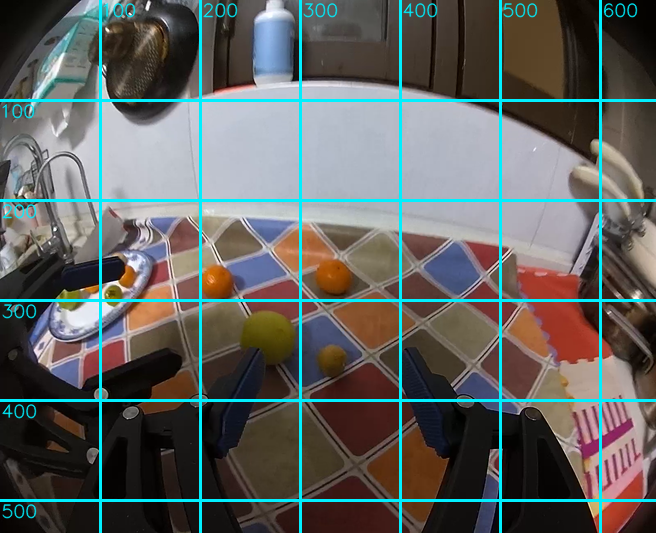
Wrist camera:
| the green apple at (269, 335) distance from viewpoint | 207 mm |
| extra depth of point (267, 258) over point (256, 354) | 255 mm |
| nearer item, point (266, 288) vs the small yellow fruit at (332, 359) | The small yellow fruit at (332, 359) |
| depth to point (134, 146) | 321 mm |
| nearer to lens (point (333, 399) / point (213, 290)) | Point (333, 399) |
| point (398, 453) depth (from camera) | 158 mm |
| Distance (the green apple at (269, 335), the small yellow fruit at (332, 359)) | 57 mm |
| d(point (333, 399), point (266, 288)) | 165 mm |
